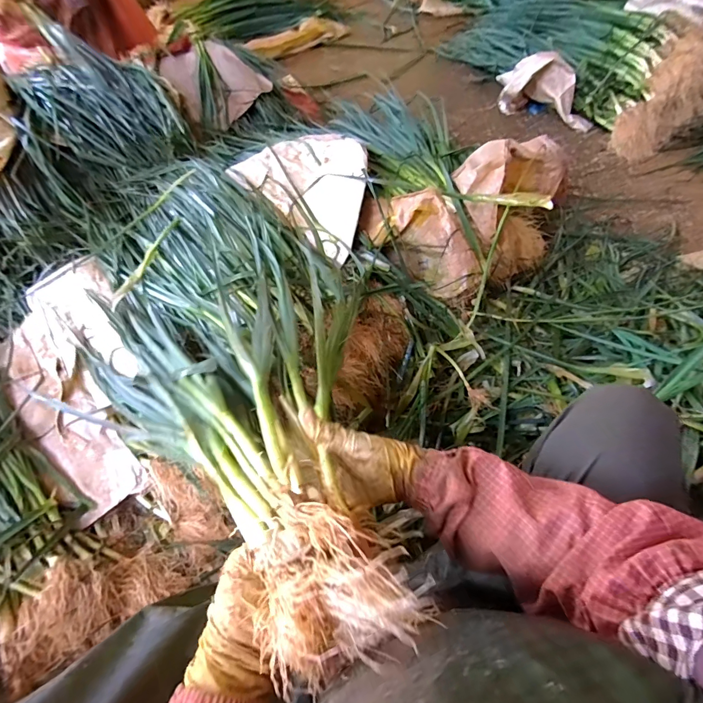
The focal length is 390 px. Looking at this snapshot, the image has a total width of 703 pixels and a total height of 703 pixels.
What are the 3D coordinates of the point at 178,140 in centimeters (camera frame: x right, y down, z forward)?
(-47.4, -57.8, 106.6)

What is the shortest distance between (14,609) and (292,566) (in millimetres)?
565

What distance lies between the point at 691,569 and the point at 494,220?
634mm

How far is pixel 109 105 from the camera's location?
1097 millimetres

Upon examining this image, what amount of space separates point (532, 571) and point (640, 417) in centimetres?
21.1

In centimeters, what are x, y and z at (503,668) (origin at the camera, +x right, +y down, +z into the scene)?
(8.1, 16.9, 20.8)

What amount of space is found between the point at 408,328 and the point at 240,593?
58.3 centimetres

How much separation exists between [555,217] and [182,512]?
3.869ft

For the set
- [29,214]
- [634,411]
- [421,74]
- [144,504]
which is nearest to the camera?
[634,411]

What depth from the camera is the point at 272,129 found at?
1195mm

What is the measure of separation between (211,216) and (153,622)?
0.717 meters

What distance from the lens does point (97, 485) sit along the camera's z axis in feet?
2.253

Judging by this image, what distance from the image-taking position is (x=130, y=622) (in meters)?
0.394

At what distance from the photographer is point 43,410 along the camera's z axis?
765mm

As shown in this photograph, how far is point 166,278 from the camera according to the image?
0.806 meters

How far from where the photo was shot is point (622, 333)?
2.402ft

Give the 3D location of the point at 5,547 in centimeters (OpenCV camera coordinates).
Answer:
(-51.8, 29.3, 58.3)

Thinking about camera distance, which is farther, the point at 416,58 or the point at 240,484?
the point at 416,58

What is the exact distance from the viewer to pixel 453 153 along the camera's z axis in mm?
1031

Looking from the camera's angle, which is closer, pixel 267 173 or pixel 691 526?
pixel 691 526

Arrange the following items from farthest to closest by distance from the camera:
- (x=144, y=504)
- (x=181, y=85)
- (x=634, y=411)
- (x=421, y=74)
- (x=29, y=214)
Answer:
(x=421, y=74), (x=181, y=85), (x=29, y=214), (x=144, y=504), (x=634, y=411)

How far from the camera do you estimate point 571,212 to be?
3.679ft

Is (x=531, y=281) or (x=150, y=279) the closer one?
(x=150, y=279)
